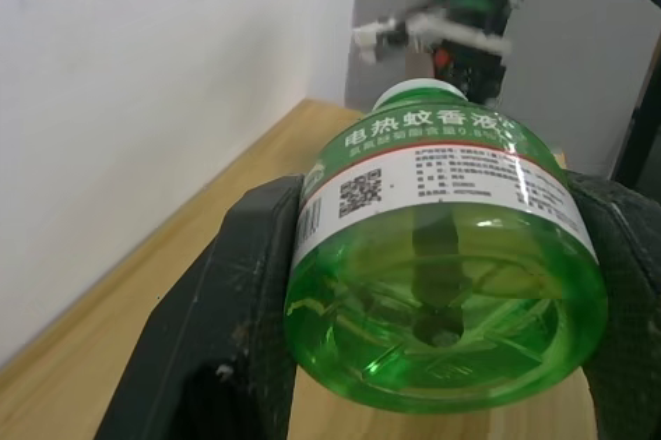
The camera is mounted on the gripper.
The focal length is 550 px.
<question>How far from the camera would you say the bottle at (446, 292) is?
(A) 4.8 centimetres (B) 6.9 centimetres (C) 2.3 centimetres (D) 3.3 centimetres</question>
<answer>(B)</answer>
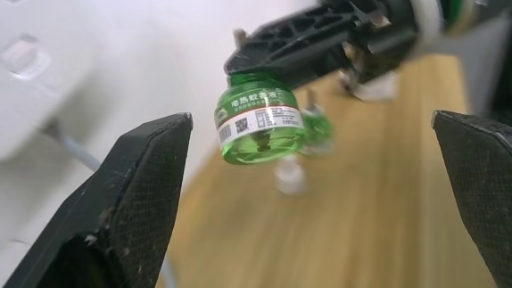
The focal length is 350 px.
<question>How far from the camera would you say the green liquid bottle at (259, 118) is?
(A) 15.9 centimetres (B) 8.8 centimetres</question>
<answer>(A)</answer>
